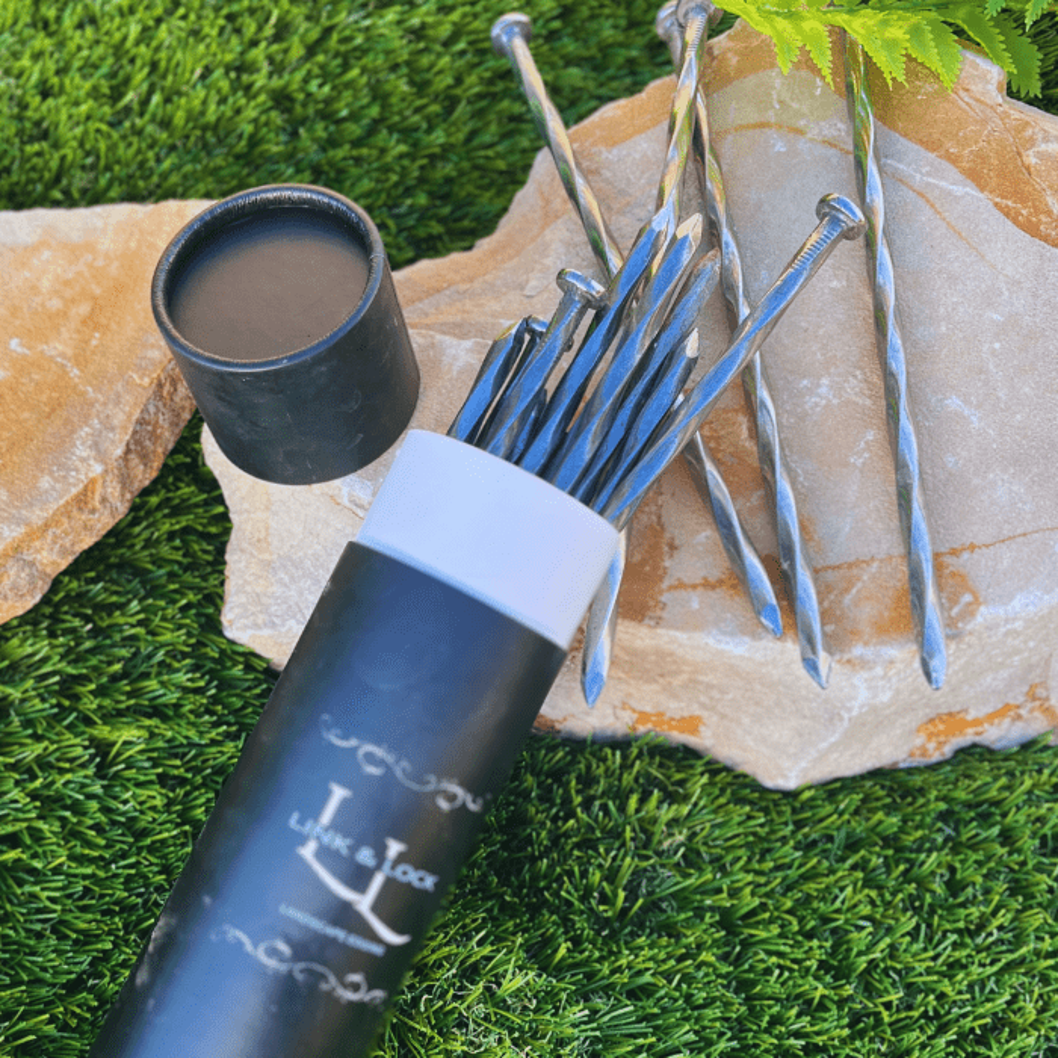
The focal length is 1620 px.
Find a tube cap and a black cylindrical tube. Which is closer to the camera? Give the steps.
Tube cap: at (287, 333), depth ≈ 44.8 cm
Black cylindrical tube: at (337, 825), depth ≈ 39.4 cm
Comparison: 39.4 < 44.8
Closer: black cylindrical tube
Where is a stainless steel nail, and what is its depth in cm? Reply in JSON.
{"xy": [590, 215], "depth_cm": 49.6}
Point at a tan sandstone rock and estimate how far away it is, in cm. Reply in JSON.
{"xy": [822, 413], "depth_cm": 48.8}
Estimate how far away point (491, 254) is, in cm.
55.9
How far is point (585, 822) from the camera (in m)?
0.498
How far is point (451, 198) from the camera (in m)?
0.610
